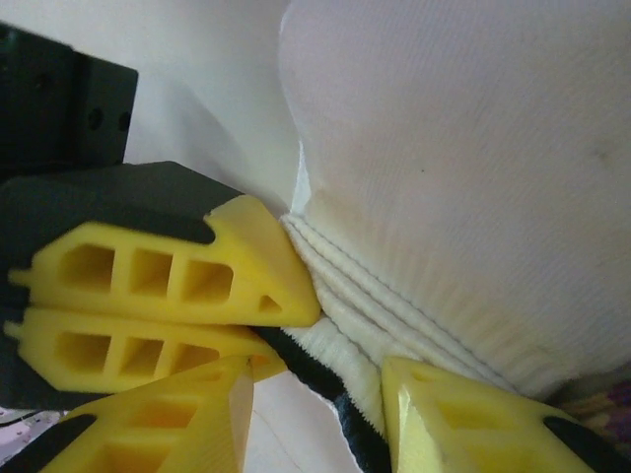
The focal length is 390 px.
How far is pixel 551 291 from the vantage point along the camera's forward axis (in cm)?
7.0

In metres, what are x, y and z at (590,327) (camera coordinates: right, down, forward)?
(0.048, 0.016, 0.066)

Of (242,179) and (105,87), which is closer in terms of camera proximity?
(105,87)

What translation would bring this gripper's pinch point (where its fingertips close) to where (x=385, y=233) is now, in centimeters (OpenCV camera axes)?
(1.6, -3.4, 0.1)

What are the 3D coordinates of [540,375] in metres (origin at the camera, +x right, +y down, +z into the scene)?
(0.044, 0.027, 0.074)

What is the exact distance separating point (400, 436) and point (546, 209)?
52mm

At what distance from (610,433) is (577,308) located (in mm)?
22

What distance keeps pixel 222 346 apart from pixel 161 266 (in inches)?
0.94

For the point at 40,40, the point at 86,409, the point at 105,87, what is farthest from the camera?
the point at 105,87

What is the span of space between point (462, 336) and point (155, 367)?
0.237 feet

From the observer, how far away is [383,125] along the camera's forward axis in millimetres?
88

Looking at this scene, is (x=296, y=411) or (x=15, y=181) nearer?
(x=15, y=181)

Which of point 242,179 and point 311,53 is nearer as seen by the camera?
point 311,53

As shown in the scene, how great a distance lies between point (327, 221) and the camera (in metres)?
0.108

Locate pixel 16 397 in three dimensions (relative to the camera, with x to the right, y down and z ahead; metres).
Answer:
(-0.066, 0.036, 0.086)

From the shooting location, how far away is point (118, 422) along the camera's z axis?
0.062 meters

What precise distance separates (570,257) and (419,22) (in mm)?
52

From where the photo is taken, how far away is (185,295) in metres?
0.087

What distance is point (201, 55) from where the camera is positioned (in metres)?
0.139

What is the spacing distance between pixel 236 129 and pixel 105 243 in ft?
0.230

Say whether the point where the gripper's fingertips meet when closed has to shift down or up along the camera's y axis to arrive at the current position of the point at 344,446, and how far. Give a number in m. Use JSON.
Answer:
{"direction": "down", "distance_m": 0.042}

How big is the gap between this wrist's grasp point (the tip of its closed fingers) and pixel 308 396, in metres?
0.061

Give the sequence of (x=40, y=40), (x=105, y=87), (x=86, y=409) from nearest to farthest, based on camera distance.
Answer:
(x=86, y=409), (x=40, y=40), (x=105, y=87)

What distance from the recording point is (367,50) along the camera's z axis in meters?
0.086

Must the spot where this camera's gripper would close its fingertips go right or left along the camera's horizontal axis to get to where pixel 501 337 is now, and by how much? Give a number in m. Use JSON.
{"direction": "right", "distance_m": 0.037}

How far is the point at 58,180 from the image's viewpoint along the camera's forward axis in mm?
74

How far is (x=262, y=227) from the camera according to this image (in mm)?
99
